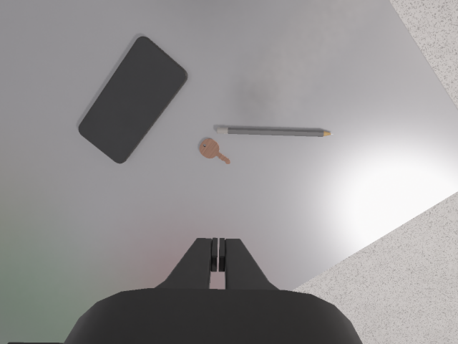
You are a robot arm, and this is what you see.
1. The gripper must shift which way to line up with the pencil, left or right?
right
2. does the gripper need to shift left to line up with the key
Yes
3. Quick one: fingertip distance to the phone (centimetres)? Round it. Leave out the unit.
31
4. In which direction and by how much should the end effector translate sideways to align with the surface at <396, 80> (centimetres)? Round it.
right by 21
